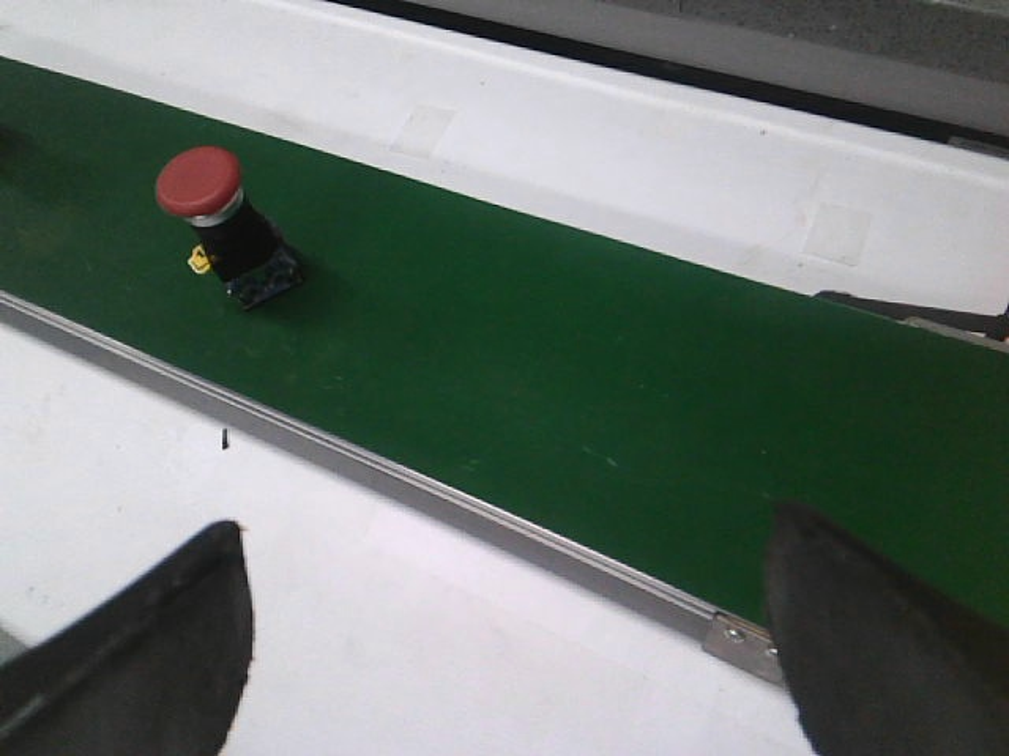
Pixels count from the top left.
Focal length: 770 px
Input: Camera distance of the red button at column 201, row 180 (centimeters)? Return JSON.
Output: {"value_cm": 33.1}
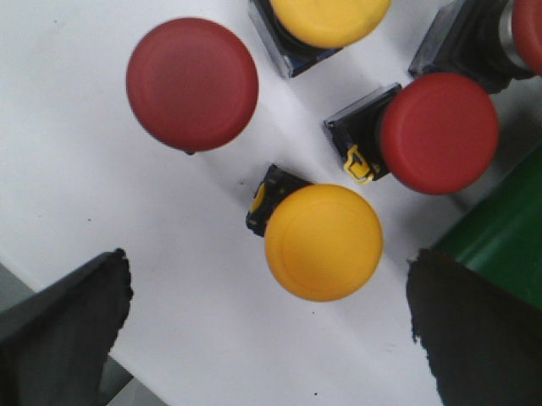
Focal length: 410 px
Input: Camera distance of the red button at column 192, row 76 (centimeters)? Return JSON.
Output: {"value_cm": 11.9}
